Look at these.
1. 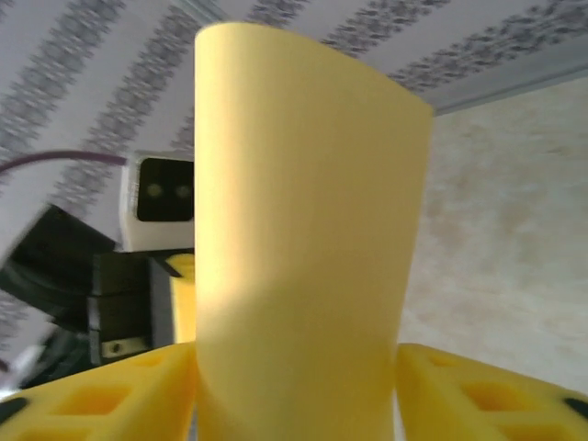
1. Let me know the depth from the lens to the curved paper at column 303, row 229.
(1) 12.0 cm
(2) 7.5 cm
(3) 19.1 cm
(2)
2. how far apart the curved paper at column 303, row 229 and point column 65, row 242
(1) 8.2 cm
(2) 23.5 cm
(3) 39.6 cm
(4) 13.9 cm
(2)
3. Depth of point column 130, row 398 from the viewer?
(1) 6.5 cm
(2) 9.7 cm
(1)
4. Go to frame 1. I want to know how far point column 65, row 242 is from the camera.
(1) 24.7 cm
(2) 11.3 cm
(1)
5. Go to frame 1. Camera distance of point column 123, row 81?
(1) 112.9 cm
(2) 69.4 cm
(2)
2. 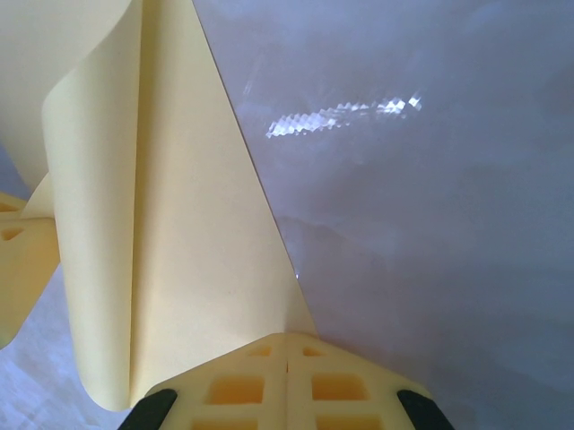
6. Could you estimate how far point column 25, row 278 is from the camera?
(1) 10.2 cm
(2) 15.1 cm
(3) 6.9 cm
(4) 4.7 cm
(1)
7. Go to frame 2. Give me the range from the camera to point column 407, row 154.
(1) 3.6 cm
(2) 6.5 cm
(2)
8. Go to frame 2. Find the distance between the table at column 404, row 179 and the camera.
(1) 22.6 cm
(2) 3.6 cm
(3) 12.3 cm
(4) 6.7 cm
(4)
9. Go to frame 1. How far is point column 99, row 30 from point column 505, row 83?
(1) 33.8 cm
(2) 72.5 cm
(2)
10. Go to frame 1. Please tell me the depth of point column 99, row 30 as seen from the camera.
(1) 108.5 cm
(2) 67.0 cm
(2)
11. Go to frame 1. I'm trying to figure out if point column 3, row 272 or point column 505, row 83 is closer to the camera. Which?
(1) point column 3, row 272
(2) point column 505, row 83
(1)
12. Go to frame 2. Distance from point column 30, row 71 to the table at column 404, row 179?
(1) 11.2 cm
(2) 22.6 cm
(1)
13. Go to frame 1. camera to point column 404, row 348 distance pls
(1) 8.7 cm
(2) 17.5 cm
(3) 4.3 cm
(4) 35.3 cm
(1)
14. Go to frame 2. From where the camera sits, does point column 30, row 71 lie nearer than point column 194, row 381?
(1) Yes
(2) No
(2)
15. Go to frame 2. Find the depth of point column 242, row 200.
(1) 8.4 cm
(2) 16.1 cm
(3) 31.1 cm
(1)
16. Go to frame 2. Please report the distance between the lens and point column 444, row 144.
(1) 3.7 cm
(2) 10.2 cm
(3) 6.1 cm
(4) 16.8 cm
(3)
